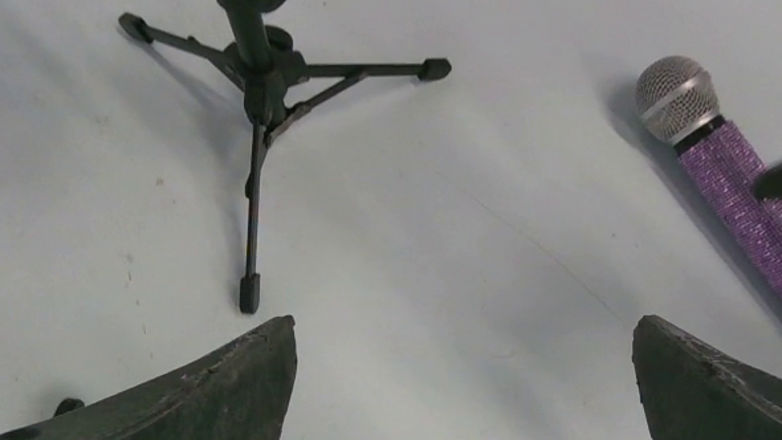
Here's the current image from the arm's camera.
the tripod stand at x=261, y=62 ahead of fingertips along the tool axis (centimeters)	17
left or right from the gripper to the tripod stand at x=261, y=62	left
